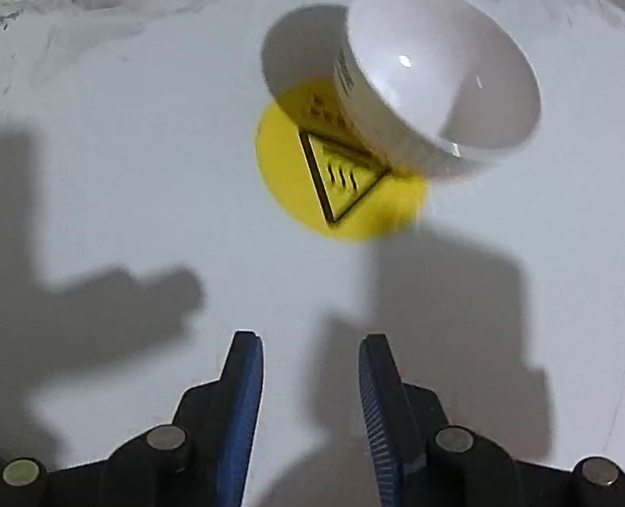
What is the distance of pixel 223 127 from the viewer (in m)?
0.239

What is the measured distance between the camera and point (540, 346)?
0.835 feet

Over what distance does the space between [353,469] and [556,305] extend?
0.157 m

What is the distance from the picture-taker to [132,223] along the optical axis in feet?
0.691

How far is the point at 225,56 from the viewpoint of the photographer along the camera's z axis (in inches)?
9.98

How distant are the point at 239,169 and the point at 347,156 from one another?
0.060 meters

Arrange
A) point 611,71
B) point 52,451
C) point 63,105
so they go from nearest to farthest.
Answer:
point 52,451 < point 63,105 < point 611,71

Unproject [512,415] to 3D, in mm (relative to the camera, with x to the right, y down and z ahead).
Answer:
(108, 89, 236)

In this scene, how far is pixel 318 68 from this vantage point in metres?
0.269

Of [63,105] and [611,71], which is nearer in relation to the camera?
[63,105]

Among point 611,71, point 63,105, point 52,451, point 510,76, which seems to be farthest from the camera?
point 611,71

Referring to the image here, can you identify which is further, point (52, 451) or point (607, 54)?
point (607, 54)

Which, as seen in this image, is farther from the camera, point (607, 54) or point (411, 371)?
point (607, 54)

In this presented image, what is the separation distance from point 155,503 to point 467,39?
0.276 m

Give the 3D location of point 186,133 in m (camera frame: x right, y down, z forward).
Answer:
(-0.063, -0.060, 0.232)

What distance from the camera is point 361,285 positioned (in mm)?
234

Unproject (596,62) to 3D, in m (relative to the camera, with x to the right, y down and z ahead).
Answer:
(0.270, -0.175, 0.374)

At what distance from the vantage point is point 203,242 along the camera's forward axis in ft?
0.715

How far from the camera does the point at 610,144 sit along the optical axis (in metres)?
0.337

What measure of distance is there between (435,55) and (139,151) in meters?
0.182

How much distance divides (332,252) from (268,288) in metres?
0.037

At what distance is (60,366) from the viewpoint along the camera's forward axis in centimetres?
18.2

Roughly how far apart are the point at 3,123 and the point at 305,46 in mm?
178
